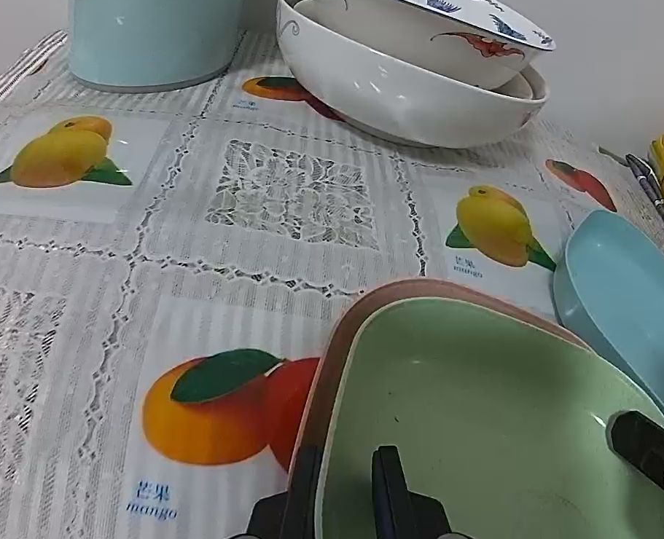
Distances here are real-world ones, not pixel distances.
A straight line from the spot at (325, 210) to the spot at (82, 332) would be 125mm long.
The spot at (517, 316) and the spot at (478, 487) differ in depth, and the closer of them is the spot at (478, 487).
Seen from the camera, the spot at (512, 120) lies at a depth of 248mm.
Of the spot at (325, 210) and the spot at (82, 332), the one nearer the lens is the spot at (82, 332).
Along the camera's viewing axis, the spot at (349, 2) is 223mm out.
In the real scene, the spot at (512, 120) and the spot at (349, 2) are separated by 118mm, point to point.
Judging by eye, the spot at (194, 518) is 118mm from the camera.
